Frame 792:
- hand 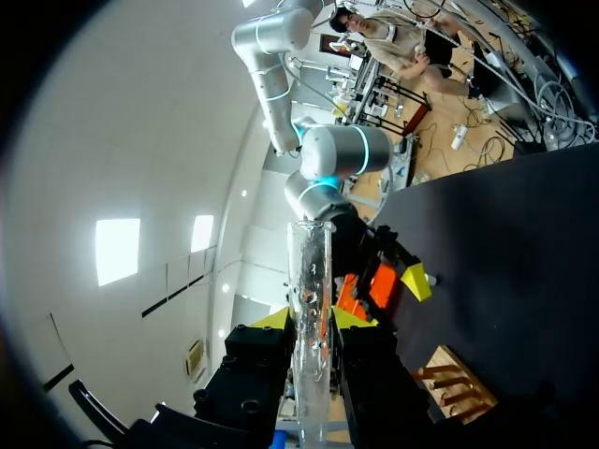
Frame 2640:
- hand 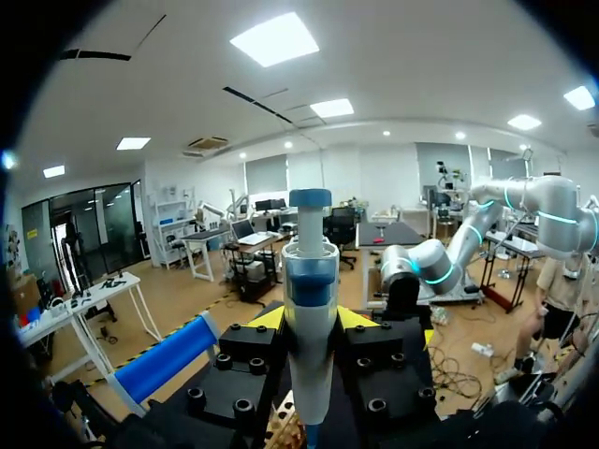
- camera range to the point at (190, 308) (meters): 2.13
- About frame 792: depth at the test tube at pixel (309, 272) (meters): 0.09
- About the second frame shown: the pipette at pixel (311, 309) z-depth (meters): 0.08
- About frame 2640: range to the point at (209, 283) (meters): 2.88
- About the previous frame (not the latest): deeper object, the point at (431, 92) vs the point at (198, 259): point at (198, 259)
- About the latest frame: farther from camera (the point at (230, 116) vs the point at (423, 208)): point at (423, 208)
